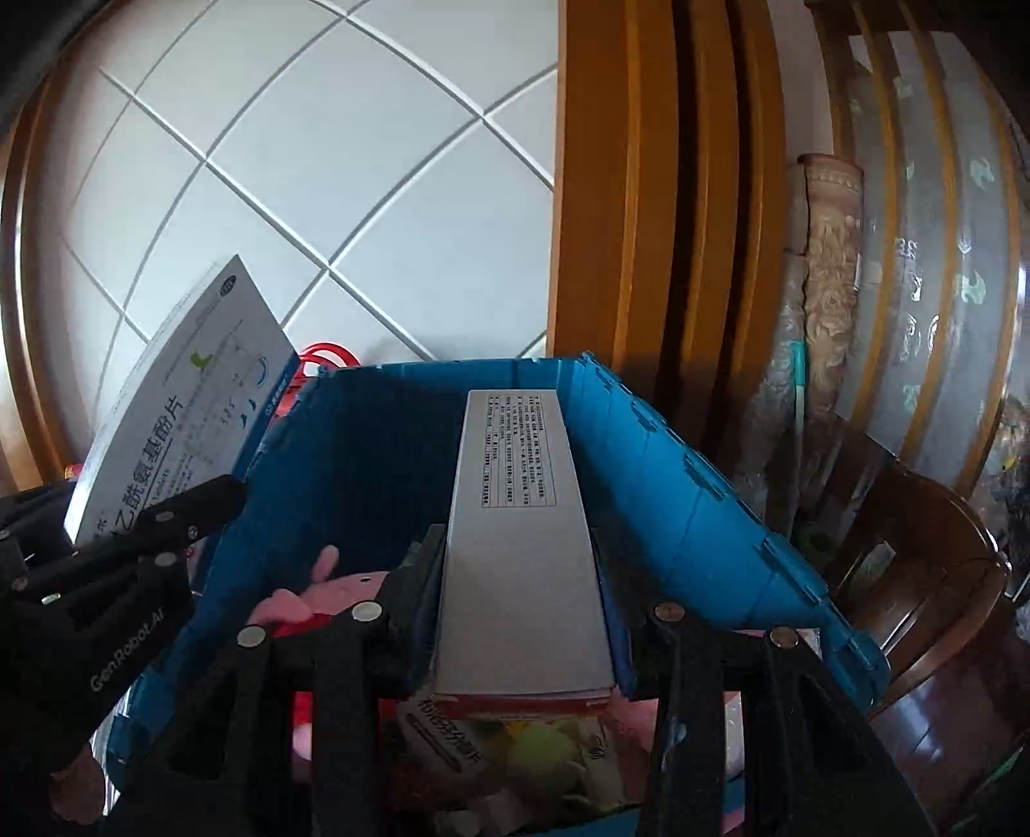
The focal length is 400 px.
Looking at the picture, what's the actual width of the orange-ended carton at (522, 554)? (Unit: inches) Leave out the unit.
1.6
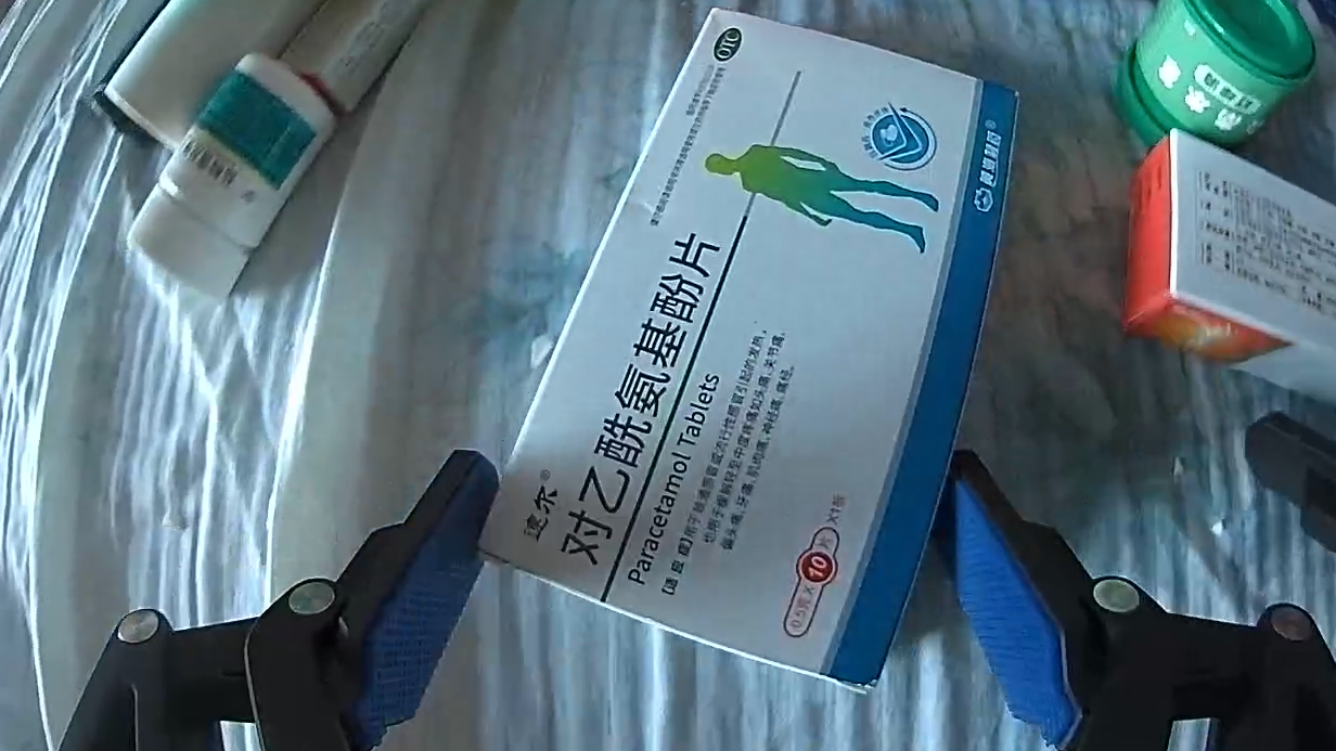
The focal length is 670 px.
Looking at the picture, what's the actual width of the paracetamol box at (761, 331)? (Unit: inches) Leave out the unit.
2.7
